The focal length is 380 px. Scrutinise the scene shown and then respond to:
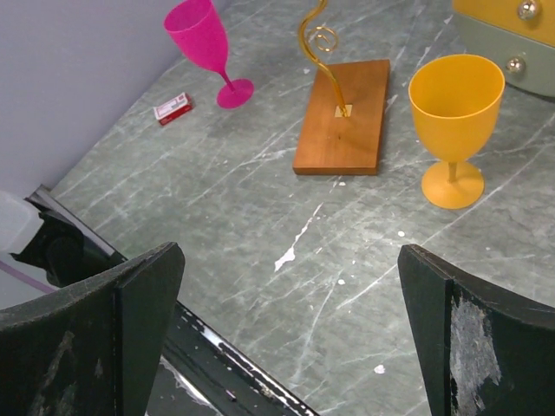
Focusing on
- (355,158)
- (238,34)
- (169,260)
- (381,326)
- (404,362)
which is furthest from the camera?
(238,34)

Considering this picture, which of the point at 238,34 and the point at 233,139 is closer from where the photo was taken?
the point at 233,139

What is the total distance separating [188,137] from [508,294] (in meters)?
0.649

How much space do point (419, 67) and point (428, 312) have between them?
1.846ft

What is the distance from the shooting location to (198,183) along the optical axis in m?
0.618

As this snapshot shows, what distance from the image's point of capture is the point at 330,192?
1.702 ft

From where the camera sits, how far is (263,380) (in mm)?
426

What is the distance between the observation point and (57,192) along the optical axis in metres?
0.738

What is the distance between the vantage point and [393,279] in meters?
0.429

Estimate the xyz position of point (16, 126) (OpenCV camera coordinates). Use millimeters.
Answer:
(-454, -143, 685)

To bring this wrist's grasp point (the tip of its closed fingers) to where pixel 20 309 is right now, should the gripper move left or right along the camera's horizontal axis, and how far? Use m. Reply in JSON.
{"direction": "left", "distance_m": 0.063}

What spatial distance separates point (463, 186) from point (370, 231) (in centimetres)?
12.8

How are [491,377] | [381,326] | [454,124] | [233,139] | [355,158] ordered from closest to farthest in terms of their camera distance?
[491,377], [454,124], [381,326], [355,158], [233,139]

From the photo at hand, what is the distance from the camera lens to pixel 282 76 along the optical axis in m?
0.682

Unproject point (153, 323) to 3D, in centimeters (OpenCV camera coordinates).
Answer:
(-4.0, 3.8, 12.5)

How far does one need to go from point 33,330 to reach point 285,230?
445 millimetres

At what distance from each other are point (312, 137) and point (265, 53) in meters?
0.277

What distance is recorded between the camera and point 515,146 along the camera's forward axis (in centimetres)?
45.7

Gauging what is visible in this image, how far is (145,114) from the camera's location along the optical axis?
2.511 ft

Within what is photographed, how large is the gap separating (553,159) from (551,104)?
90 millimetres

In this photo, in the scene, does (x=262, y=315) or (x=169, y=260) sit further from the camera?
(x=262, y=315)

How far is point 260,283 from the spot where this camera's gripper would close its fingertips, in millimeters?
348

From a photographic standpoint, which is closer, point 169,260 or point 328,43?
point 169,260

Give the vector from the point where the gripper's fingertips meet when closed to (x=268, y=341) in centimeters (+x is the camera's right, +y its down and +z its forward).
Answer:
(-1.5, 14.0, 29.6)

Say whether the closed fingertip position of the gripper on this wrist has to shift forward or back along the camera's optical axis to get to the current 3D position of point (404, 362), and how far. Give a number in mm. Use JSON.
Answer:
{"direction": "forward", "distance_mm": 233}

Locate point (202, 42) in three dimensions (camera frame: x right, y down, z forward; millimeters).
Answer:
(-111, -247, 569)

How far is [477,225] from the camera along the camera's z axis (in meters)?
0.425
